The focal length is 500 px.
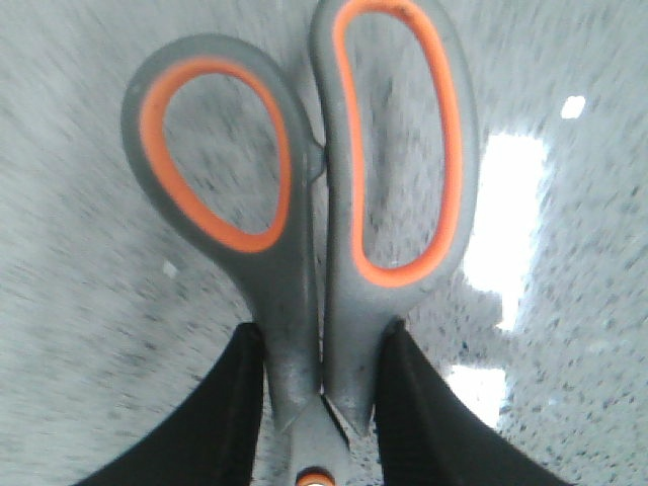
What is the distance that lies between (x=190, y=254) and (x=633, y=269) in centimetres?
15.5

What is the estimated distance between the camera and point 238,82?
0.587 ft

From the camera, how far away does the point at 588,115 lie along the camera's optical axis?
169 mm

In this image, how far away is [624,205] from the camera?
17.0 cm

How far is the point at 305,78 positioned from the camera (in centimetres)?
17.6

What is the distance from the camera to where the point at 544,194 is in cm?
17.2

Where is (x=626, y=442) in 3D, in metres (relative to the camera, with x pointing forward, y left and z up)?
(0.174, -0.105, -0.076)

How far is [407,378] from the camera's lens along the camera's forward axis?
0.09 metres

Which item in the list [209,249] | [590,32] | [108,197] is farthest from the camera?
[108,197]

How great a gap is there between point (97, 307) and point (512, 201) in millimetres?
157

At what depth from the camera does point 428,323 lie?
0.585ft

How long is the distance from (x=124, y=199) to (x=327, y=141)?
0.361 feet

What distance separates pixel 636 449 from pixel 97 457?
197 mm

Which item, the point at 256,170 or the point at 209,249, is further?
the point at 256,170

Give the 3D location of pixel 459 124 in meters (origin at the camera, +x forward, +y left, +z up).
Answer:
(0.114, -0.031, 0.023)

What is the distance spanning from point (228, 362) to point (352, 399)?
32mm

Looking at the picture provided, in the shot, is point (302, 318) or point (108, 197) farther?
point (108, 197)

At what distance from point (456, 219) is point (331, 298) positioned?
0.107ft

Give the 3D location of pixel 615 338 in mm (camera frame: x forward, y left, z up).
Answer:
(173, -99, -40)

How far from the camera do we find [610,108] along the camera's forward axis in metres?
0.17

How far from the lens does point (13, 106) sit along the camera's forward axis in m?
0.19

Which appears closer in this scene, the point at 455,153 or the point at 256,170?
the point at 455,153

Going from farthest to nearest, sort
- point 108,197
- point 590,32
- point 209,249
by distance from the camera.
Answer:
point 108,197 > point 590,32 > point 209,249
